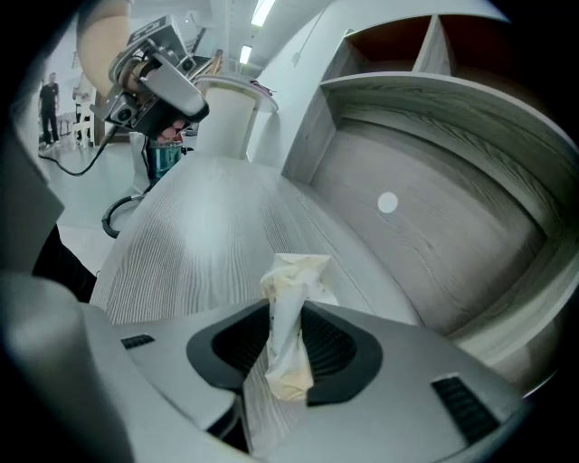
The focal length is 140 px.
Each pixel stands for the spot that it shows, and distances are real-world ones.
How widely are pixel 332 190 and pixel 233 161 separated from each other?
0.342m

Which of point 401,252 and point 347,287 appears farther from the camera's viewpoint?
point 401,252

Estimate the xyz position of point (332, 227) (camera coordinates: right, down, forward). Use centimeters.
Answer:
(9.7, -0.5, 30.3)

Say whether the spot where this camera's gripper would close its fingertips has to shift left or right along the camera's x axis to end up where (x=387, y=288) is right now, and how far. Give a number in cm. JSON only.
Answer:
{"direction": "right", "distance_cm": 18.7}

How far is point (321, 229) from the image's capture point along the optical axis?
0.910ft

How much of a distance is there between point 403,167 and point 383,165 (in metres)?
0.051

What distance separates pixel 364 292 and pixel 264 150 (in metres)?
1.307

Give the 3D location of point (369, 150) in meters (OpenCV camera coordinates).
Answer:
(0.210, -0.209, 0.300)

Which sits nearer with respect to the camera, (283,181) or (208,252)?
(208,252)

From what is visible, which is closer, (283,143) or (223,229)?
(223,229)

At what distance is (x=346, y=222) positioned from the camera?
36.1cm

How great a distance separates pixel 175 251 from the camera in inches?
4.78

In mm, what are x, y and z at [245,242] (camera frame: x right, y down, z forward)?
(-58, 17, 173)

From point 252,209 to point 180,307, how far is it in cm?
18.4

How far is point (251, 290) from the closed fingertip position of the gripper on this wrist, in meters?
0.040

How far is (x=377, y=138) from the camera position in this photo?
0.907 ft

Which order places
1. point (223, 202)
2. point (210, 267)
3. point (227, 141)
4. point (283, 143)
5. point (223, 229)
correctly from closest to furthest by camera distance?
point (210, 267) < point (223, 229) < point (223, 202) < point (227, 141) < point (283, 143)

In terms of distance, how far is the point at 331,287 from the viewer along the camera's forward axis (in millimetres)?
170

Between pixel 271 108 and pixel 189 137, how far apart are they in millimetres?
2451

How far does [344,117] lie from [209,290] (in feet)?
1.840

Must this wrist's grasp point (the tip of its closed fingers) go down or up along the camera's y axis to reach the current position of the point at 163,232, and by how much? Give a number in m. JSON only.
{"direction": "up", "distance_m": 0.049}

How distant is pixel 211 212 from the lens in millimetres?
190

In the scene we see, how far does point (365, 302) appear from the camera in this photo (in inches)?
6.61

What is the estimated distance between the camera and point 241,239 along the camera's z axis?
17.5 centimetres

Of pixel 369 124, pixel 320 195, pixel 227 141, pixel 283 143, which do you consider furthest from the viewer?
pixel 283 143

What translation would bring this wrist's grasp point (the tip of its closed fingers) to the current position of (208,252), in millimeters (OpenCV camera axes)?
(-85, -27, 33)

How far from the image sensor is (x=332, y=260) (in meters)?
0.212
